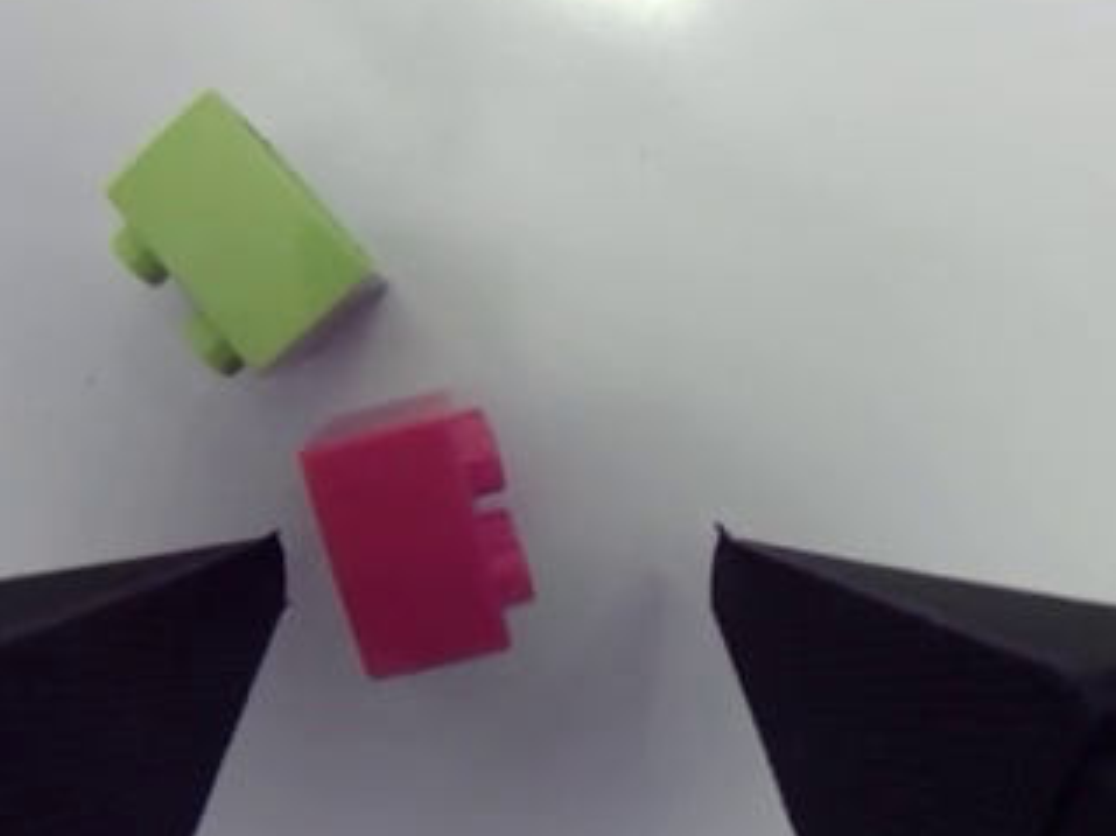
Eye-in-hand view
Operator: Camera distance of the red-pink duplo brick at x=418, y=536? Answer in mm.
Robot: Maybe 95 millimetres.
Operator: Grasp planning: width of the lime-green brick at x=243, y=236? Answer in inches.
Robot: I'd say 0.8 inches.
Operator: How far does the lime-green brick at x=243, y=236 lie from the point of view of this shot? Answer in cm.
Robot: Somewhere near 9.1 centimetres.
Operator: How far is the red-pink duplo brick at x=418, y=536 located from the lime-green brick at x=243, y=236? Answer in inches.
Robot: Around 1.7 inches.
